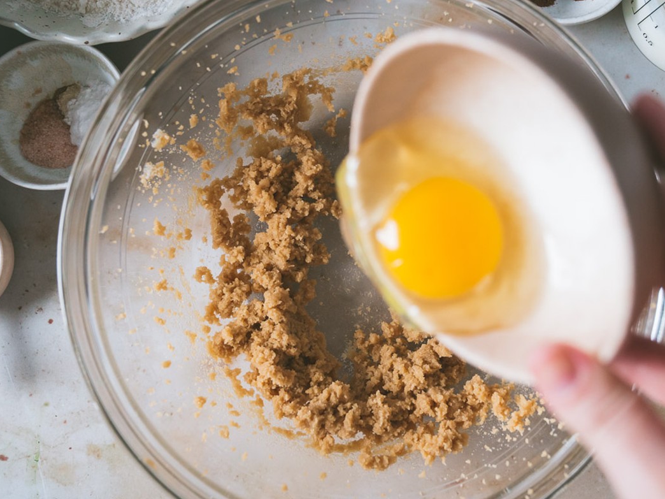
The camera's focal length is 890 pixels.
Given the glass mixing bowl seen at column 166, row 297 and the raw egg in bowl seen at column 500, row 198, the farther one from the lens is the glass mixing bowl.
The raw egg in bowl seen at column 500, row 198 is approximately 12.4 cm in width.
